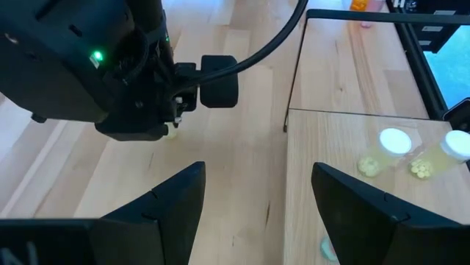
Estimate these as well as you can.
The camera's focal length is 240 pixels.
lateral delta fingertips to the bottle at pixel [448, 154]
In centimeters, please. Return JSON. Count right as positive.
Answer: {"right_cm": 17.9}
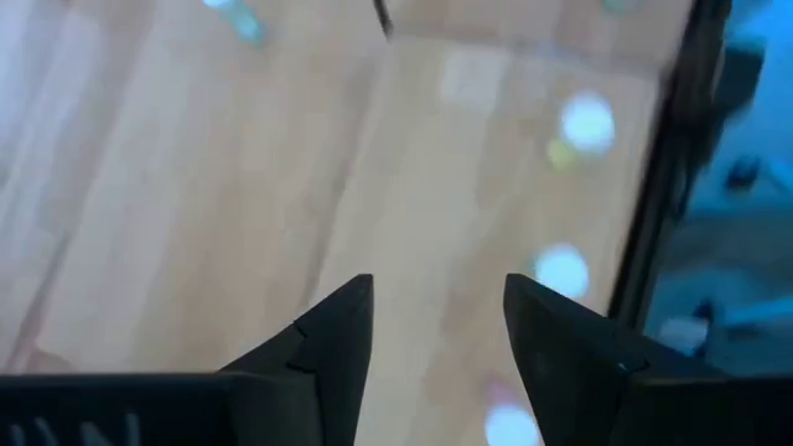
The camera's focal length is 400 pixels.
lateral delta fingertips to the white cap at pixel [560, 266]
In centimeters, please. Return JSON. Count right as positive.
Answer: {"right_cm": 7.5}
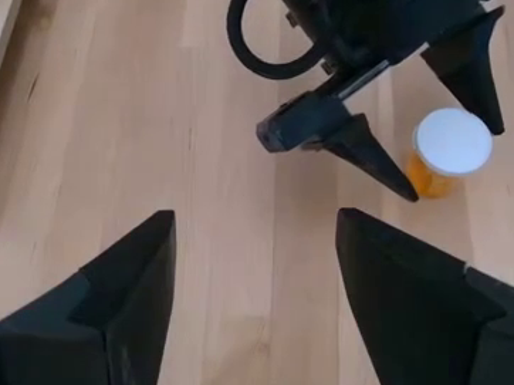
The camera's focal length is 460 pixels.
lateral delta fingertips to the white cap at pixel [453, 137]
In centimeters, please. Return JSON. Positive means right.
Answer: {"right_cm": 13.8}
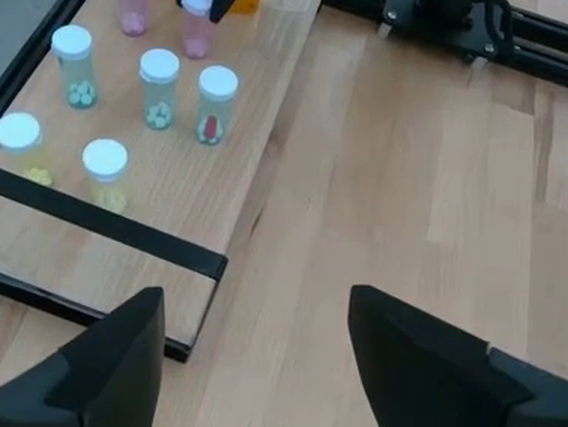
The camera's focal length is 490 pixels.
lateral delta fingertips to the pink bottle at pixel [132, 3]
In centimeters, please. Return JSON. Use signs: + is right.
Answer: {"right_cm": -8.3}
